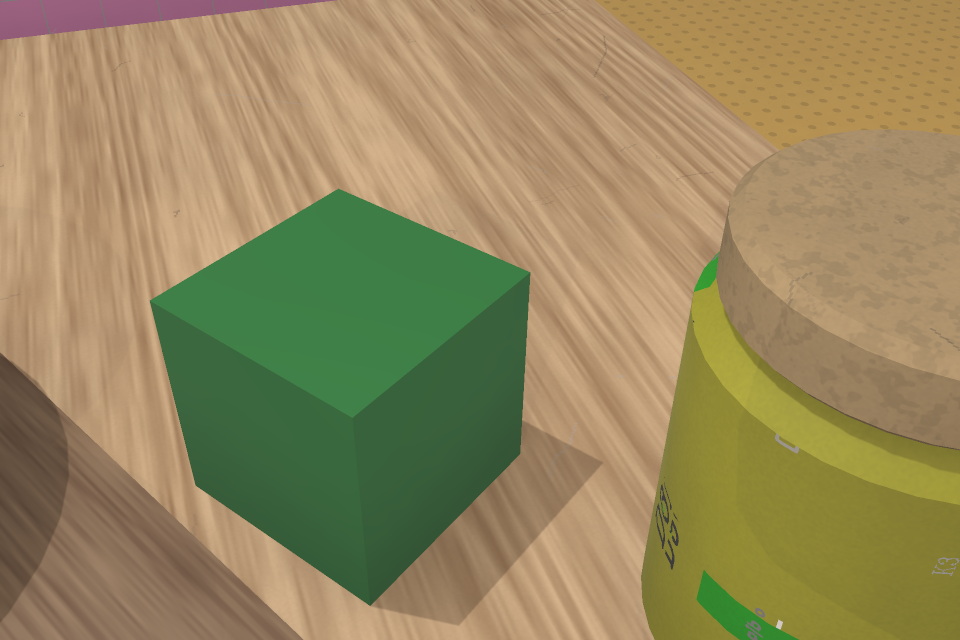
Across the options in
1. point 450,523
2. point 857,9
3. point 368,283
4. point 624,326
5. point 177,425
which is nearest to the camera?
point 368,283

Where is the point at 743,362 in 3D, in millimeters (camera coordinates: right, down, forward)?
(39, 6, 144)

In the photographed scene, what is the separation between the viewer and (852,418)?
0.434ft

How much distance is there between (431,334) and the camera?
0.187 meters

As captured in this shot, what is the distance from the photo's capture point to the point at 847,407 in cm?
12.9

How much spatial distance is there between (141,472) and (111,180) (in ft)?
0.462

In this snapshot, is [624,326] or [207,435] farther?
[624,326]

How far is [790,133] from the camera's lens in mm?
2231

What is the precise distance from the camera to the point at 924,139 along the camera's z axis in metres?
0.163

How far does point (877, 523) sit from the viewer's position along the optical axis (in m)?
0.133

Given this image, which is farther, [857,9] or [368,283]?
[857,9]

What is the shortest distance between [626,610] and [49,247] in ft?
0.684

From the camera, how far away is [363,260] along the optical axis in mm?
206

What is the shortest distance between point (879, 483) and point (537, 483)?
0.357 ft

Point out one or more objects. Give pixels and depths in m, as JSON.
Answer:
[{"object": "cube", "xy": [349, 383], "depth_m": 0.176}]

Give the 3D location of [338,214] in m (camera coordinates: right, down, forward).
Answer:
(-0.032, -0.024, 0.219)

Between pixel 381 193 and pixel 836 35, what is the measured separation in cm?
266.1

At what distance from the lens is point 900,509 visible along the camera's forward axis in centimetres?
13.0
